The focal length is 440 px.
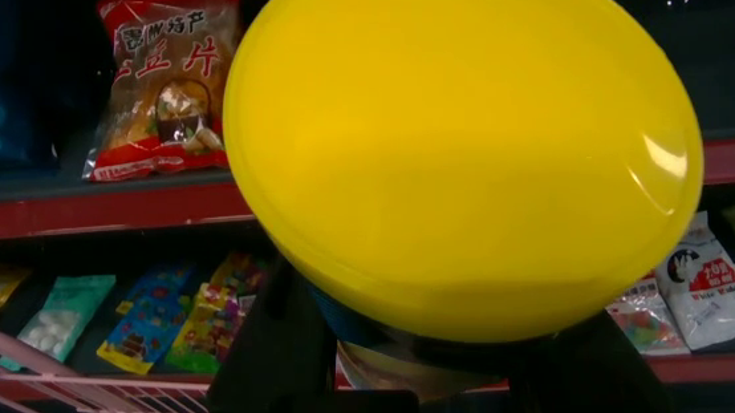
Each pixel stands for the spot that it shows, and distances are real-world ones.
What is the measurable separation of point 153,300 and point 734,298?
3.263 feet

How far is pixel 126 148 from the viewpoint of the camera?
460 millimetres

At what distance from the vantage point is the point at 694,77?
0.471 m

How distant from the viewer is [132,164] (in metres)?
0.460

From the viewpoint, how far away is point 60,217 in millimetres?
473

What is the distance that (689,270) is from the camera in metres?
0.685

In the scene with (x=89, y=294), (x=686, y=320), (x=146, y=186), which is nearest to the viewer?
(x=146, y=186)

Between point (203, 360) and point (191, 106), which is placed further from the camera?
point (203, 360)

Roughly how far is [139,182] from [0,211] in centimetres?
17.6

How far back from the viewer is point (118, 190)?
455 millimetres

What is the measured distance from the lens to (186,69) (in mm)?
465

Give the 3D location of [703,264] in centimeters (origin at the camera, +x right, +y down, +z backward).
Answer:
(54.9, 9.5, -68.8)

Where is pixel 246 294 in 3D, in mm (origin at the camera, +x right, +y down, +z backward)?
(-226, 164, -816)

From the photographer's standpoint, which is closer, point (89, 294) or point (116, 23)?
point (116, 23)

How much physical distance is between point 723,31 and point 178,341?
92.3 cm

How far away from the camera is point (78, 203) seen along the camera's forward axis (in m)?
0.466

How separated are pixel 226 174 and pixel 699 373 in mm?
739

